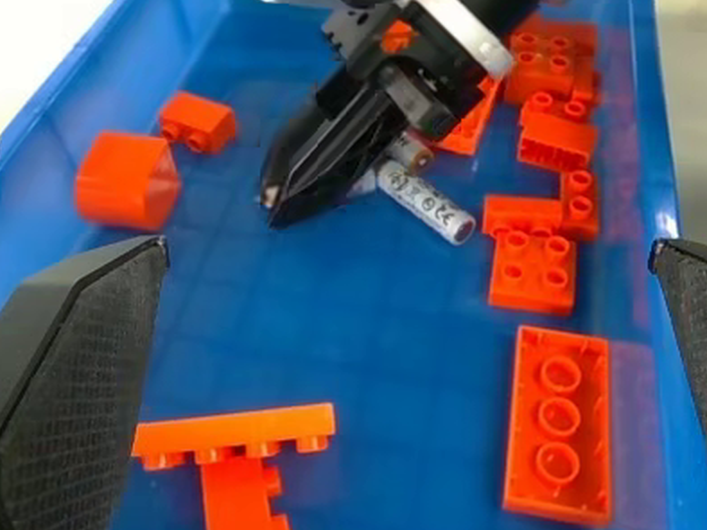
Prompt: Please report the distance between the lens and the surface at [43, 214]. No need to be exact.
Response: From where the picture was taken, the surface at [43, 214] is about 258 mm away.

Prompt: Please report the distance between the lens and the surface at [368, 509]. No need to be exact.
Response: From where the picture was taken, the surface at [368, 509] is about 218 mm away.

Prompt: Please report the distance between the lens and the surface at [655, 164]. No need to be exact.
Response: From where the picture was taken, the surface at [655, 164] is about 225 mm away.

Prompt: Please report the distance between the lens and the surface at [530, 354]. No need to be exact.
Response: From where the picture was taken, the surface at [530, 354] is about 235 mm away.

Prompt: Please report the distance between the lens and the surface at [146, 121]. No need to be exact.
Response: From where the picture was taken, the surface at [146, 121] is about 315 mm away.

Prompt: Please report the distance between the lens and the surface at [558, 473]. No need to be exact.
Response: From where the picture was taken, the surface at [558, 473] is about 211 mm away.

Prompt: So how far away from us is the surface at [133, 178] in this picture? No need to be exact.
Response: In this image, the depth of the surface at [133, 178] is roughly 266 mm.

